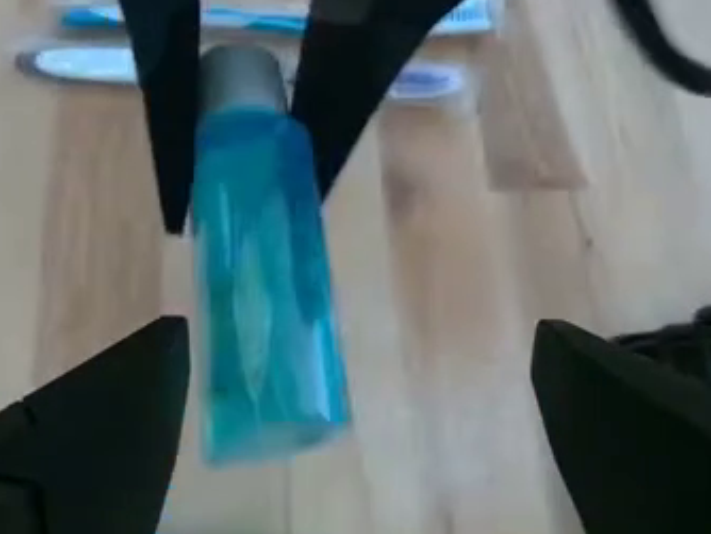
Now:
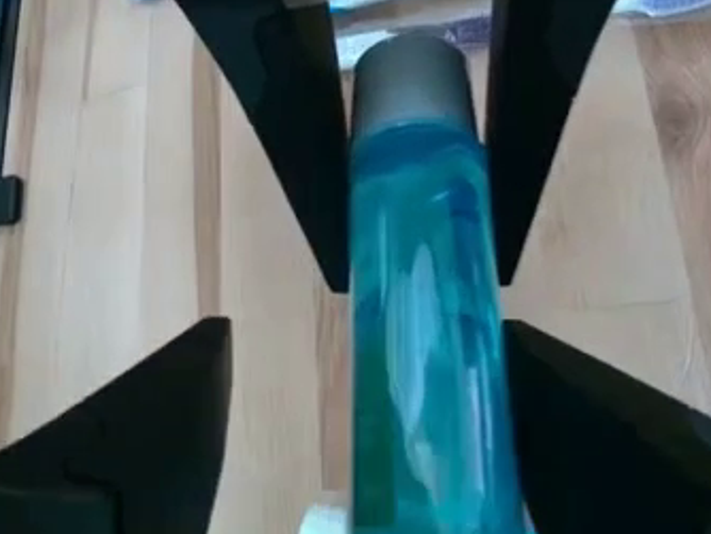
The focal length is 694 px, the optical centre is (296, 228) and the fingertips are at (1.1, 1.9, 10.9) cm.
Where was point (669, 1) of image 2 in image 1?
[406, 86]
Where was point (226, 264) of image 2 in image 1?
out of view
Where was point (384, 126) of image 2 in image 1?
[233, 110]
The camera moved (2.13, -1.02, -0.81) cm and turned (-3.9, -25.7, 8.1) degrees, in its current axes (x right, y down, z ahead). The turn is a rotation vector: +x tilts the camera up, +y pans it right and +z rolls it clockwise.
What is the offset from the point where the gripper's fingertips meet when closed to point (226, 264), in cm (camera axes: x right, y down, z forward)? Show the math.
Same point in image 1: out of view, so can't triangulate
Depth by eye ≈ 30.3 cm
Right of the camera = (x − centre x) × depth ÷ focal length = (226 − 296) × 30.3 ÷ 694 = -3.1 cm
Down from the camera = (y − centre y) × depth ÷ focal length = (264 − 228) × 30.3 ÷ 694 = 1.6 cm
From the fingertips = (right, down, depth) − fingertips = (-3.1, 1.6, 30.3) − (1.1, 1.9, 10.9) = (-4.2, -0.3, 19.4) cm
Between the fingers? no
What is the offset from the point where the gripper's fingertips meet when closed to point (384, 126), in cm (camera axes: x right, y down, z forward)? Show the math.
Same point in image 1: (233, 110)
Lens distortion: small
Without the rotation = (233, 110) rotated by (3.9, 25.7, -8.1) degrees = (534, 39)
Shift in x = 534 − 384 = 150 px
Pixels from centre = 534 − 296 = 238 px
Depth = (focal length × move right − pixels from centre × move ahead) ÷ shift = (694 × 2.13 − 238 × (-0.81)) ÷ 150 = (1478.22 − (-192.78)) ÷ 150 = 1671 ÷ 150 = 11.1 cm
Right of the camera = (x − centre x) × depth ÷ focal length = (384 − 296) × 11.1 ÷ 694 = 1.4 cm
Down from the camera = (y − centre y) × depth ÷ focal length = (126 − 228) × 11.1 ÷ 694 = -1.6 cm
From the fingertips = (right, down, depth) − fingertips = (1.4, -1.6, 11.1) − (1.1, 1.9, 10.9) = (0.3, -3.5, 0.2) cm
Between the fingers? no
